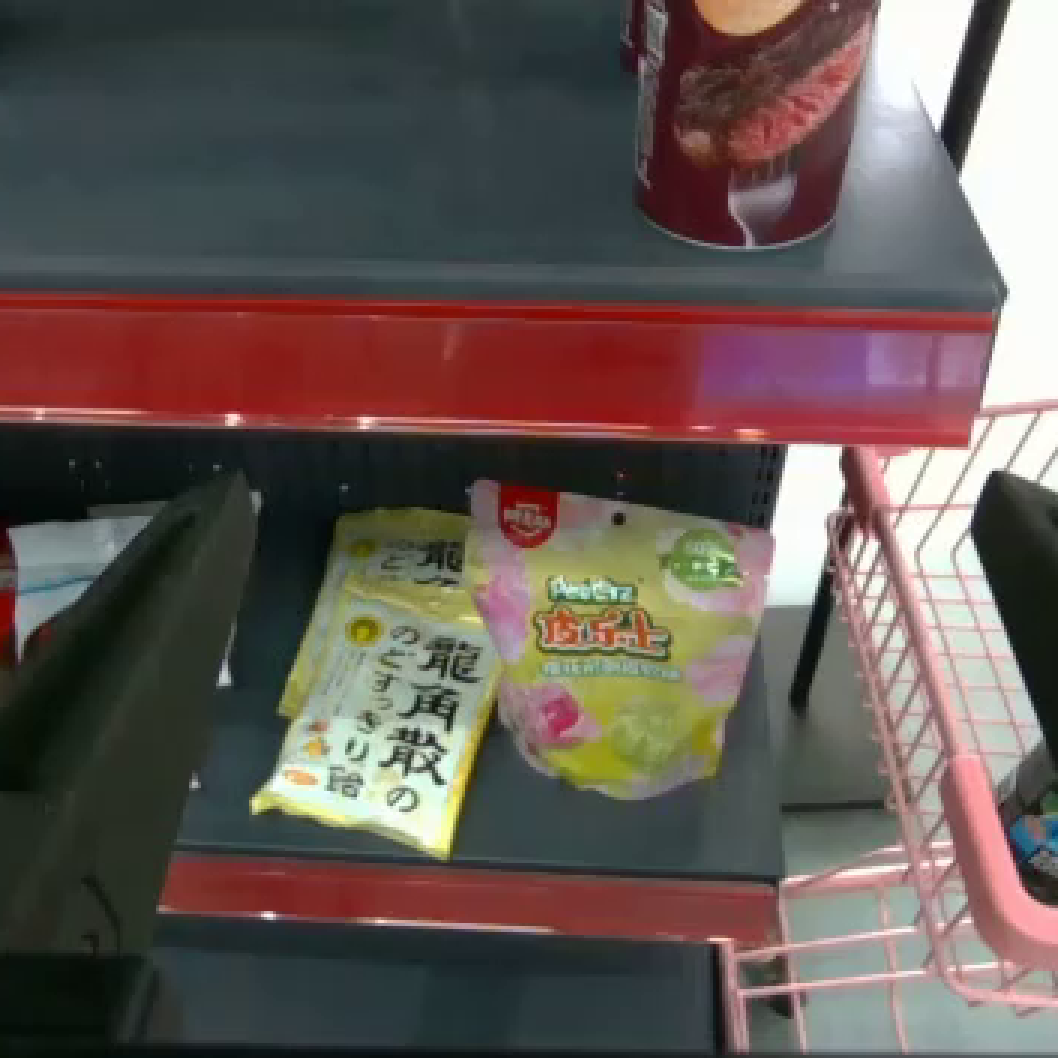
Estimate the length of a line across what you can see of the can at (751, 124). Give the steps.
Real span: about 6.1 cm
Opposite edges: (639, 124), (852, 124)
Span in pixels = 852 - 639 = 213 px
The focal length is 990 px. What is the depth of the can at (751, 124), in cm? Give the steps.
Distance = focal length * real span / span in pixels = 990 * 6.1 / 213 = 28.4 cm
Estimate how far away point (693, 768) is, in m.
0.62
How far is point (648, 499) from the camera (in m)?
0.76
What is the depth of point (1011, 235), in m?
2.05
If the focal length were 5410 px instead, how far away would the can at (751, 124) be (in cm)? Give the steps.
Distance = focal length * real span / span in pixels = 5410 * 6.1 / 213 = 154.9 cm
